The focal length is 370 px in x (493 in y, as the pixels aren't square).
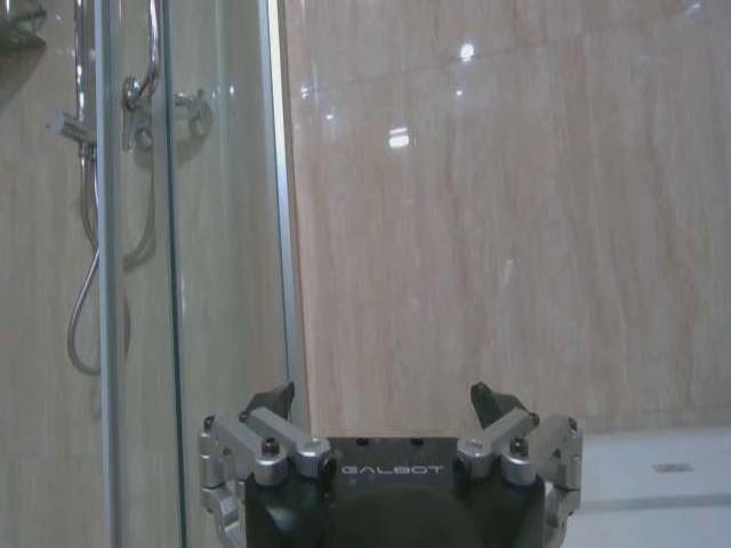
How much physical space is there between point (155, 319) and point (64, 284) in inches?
26.47

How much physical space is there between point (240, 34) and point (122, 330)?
22.22 inches

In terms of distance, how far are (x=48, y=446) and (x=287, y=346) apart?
2.026 ft

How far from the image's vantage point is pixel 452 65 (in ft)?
2.640

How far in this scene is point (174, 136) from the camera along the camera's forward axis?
0.473 meters

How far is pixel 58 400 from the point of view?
35.04 inches

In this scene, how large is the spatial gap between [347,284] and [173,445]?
0.437 metres

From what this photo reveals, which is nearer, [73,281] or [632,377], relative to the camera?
[632,377]

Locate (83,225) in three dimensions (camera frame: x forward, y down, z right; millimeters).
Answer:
(897, -100, -678)

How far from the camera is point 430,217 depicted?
2.609 feet

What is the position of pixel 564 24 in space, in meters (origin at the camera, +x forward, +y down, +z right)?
(0.773, -0.403, 0.417)

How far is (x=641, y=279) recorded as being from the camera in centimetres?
74.2

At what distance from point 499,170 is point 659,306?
0.376 m

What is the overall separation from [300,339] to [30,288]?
0.697 metres

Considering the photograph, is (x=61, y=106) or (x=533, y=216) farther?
(x=61, y=106)

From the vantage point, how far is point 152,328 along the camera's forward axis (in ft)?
1.438

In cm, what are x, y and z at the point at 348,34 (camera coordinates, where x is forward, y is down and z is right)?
(84.1, -41.8, -3.9)

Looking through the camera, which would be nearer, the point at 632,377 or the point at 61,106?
the point at 632,377

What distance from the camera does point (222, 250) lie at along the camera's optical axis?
587mm

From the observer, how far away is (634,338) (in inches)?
29.25

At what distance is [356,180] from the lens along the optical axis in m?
0.822
